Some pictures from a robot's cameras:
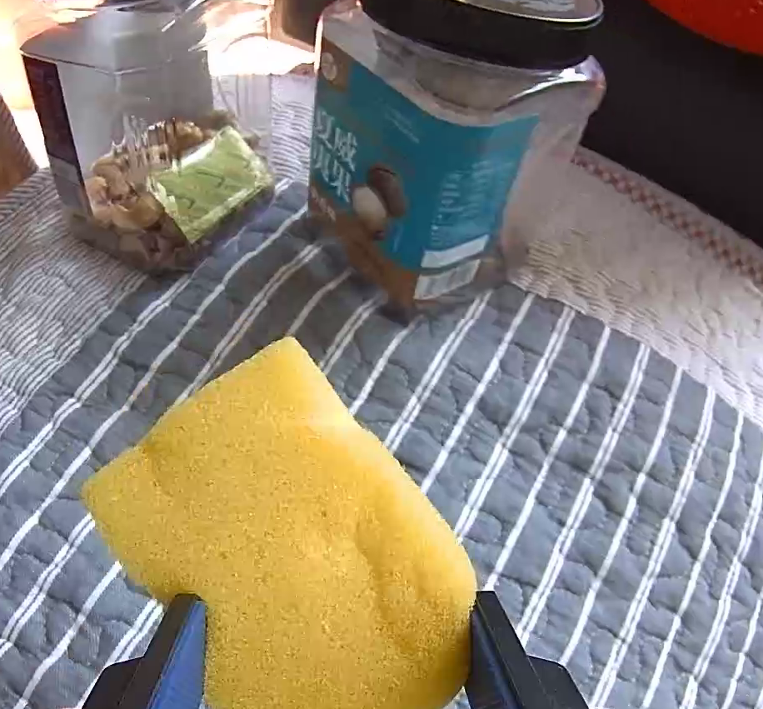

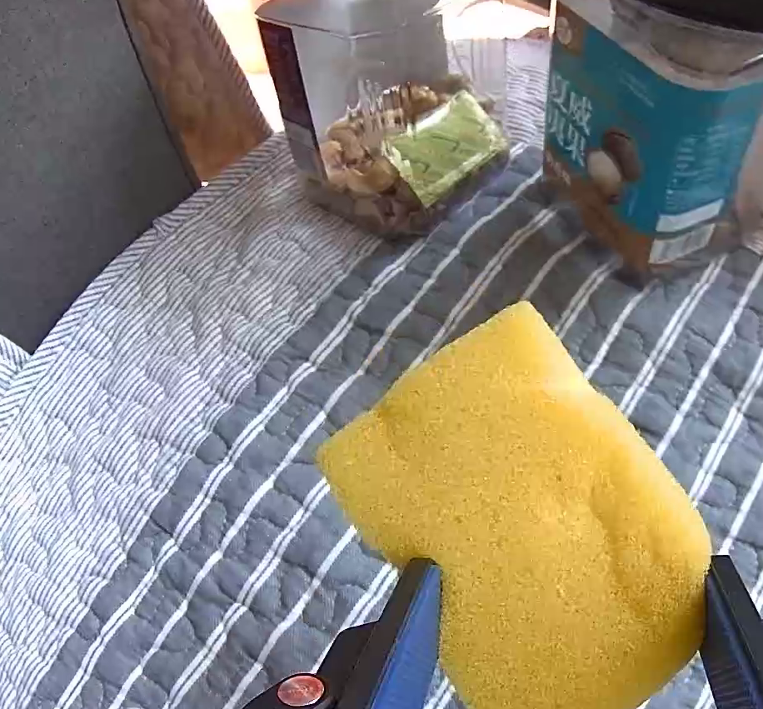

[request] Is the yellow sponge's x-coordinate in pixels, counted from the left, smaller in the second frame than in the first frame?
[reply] no
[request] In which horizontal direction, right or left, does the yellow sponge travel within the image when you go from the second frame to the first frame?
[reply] left
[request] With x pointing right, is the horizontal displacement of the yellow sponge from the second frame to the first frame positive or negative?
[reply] negative
